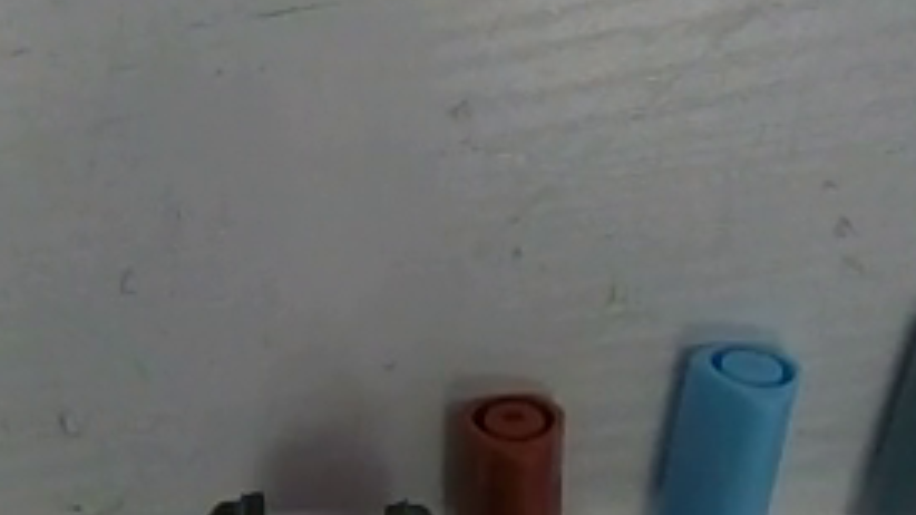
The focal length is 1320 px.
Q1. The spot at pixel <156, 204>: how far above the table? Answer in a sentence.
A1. Its height is 0.0 cm.

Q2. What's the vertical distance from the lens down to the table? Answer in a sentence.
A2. It's 12.7 cm up.

